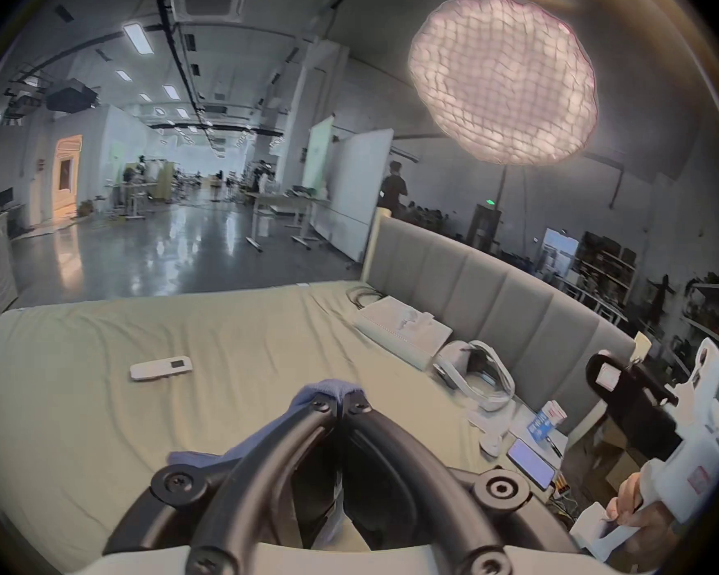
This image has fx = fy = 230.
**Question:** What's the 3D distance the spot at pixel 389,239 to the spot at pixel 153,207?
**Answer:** Around 636.3 cm, point to point.

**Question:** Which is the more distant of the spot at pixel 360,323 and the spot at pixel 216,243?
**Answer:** The more distant is the spot at pixel 216,243.

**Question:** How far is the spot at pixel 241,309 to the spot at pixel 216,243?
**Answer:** 265.5 cm or so.

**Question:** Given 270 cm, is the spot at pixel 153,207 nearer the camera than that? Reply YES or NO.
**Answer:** NO

